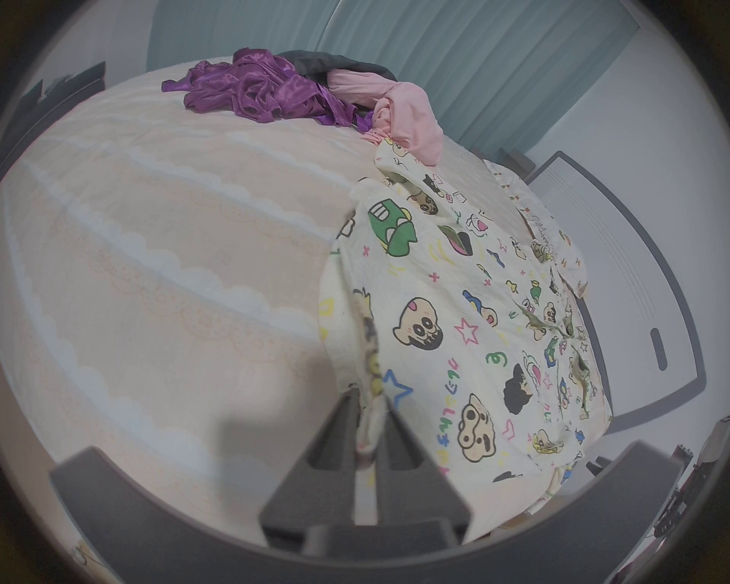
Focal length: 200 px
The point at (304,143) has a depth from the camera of 0.192 metres.
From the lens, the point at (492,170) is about 0.784 metres away.
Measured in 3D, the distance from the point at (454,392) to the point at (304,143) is 0.285 metres.
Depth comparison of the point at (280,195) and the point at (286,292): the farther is the point at (280,195).
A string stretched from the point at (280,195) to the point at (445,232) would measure 0.154 metres.
